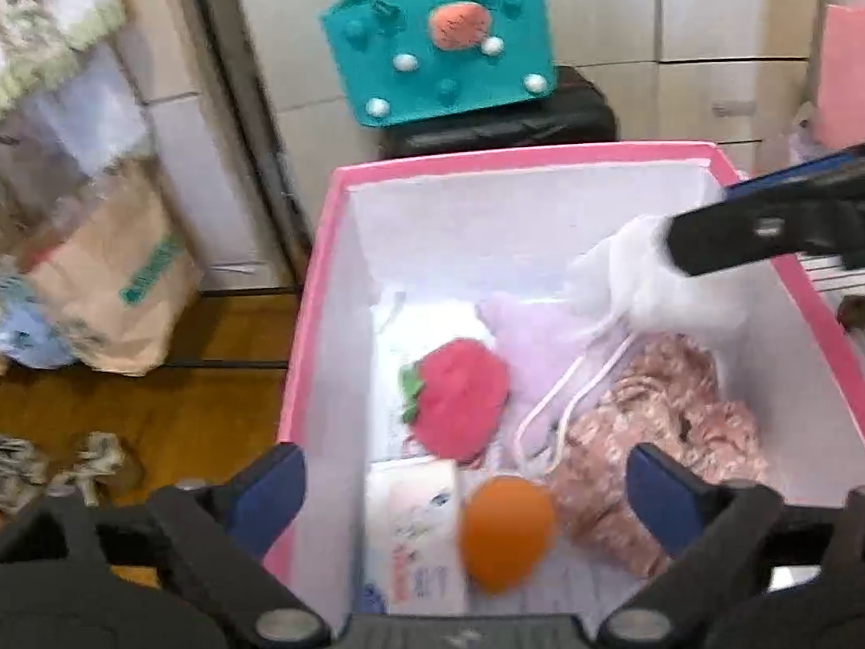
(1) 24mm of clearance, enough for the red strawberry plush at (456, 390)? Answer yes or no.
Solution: No
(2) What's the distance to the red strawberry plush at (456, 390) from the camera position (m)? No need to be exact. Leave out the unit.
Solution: 0.28
